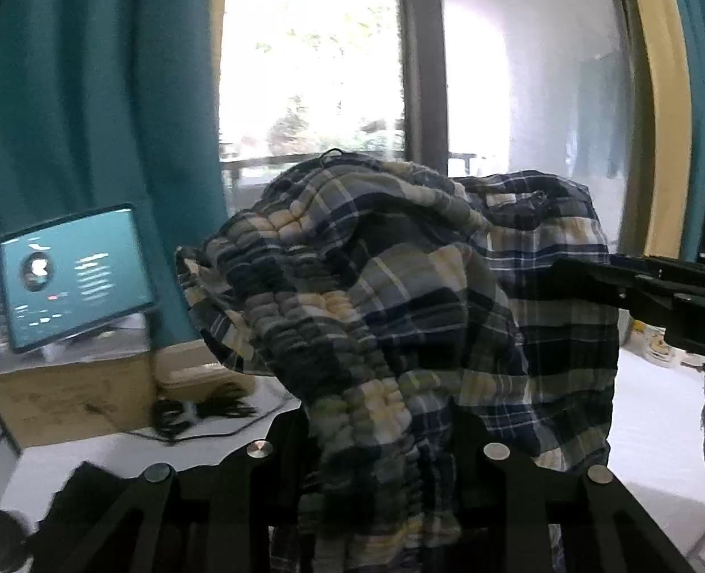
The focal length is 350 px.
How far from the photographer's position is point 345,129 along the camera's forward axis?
0.659 metres

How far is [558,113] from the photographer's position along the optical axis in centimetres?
70.0

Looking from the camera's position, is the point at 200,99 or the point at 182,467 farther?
the point at 200,99

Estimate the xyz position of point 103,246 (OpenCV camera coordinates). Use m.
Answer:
(-0.329, -0.054, 0.370)

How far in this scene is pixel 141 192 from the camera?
0.427m

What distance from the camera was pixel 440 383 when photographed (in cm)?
8.5

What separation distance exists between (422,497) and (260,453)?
39mm

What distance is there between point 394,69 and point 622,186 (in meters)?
0.654

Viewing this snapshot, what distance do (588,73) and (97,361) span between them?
3.924ft

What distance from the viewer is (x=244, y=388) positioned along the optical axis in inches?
16.89

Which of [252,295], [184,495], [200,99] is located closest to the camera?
[184,495]

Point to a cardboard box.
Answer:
(70, 397)

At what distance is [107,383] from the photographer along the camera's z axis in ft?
1.068

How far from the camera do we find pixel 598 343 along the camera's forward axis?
129 millimetres

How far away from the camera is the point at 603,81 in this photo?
0.652m

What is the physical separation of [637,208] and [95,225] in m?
1.110

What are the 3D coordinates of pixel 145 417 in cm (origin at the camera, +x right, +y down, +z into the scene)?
(-26.5, 16.2, 36.2)

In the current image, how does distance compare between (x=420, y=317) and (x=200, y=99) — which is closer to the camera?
(x=420, y=317)
